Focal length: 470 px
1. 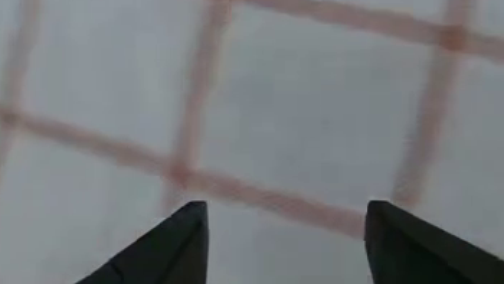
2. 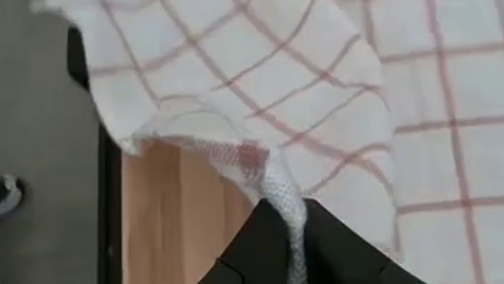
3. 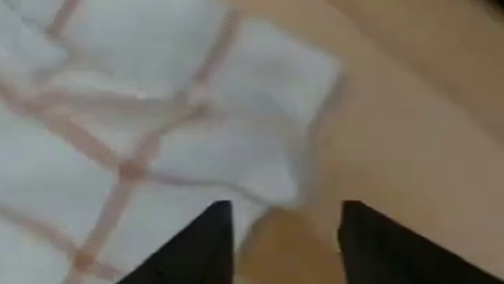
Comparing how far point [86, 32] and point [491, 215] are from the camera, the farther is point [86, 32].
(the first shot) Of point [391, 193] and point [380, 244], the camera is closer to point [380, 244].
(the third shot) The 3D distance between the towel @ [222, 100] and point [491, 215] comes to 10.2 centimetres.
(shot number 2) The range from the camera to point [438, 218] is 35.1 centimetres.
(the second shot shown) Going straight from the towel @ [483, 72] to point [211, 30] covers 23.3 centimetres.
